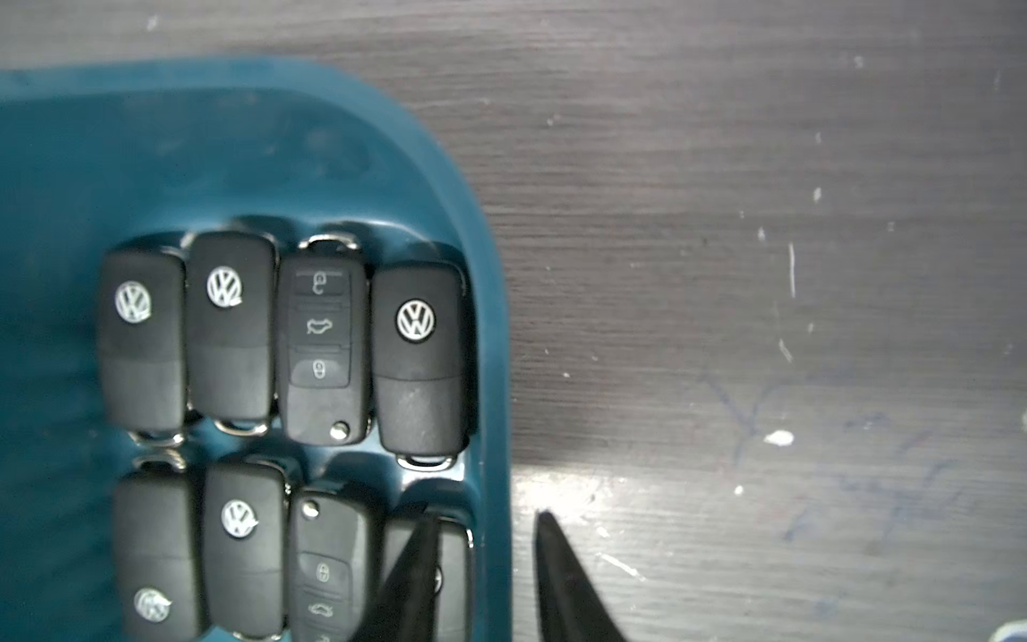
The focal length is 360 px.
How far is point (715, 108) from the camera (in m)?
0.124
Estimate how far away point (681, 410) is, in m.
0.132
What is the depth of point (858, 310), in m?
0.125
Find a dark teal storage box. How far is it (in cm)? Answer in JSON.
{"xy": [179, 145], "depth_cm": 9.2}
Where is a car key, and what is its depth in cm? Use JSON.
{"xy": [230, 268], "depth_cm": 11.5}
